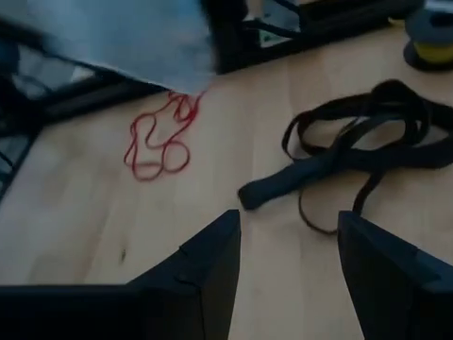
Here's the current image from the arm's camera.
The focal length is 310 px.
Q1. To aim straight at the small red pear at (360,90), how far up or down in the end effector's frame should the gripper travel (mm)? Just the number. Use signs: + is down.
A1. small red pear not found

Q2. Where's the yellow spool at (443,39) relative to the claw, left or right?
A2. right

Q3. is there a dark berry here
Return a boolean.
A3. false

